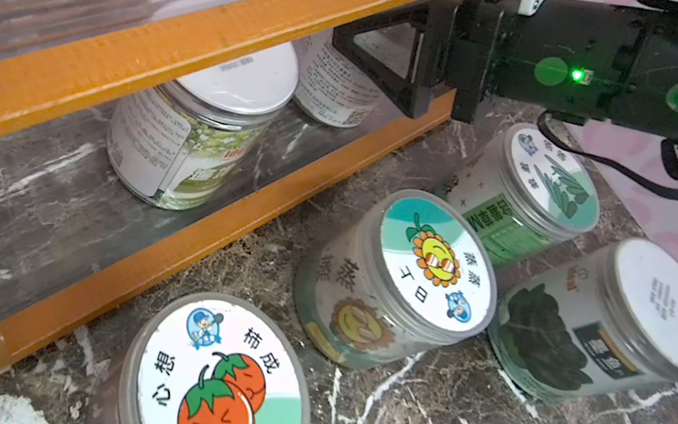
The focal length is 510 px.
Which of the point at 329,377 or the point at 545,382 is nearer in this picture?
the point at 329,377

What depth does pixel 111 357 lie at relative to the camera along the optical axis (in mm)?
269

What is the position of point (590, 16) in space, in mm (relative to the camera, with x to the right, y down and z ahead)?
(122, -96, 319)

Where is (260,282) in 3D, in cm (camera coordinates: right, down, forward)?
(-5.4, 4.5, 35.1)

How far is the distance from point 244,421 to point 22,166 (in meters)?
0.20

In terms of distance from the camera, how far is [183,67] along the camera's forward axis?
180mm

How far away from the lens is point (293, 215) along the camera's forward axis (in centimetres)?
39.6

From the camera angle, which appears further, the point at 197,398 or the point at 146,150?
the point at 146,150

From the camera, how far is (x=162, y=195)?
0.30 m

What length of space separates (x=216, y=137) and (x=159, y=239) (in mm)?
91

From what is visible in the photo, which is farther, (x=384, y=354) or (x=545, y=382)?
(x=545, y=382)

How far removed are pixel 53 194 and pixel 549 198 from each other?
0.34 meters

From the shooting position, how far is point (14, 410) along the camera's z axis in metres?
0.23

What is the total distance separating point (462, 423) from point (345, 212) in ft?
0.52

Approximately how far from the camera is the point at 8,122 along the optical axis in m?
0.13

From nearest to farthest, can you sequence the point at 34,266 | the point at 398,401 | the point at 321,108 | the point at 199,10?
the point at 199,10 < the point at 34,266 < the point at 398,401 < the point at 321,108

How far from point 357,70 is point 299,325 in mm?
171

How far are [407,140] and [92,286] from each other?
11.75 inches

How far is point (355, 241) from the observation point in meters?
0.32

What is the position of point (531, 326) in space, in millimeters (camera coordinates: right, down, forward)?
(126, 76, 429)

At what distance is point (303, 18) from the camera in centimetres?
22.9

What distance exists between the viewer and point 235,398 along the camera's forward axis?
21.6 centimetres

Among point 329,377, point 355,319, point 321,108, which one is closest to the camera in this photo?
point 355,319
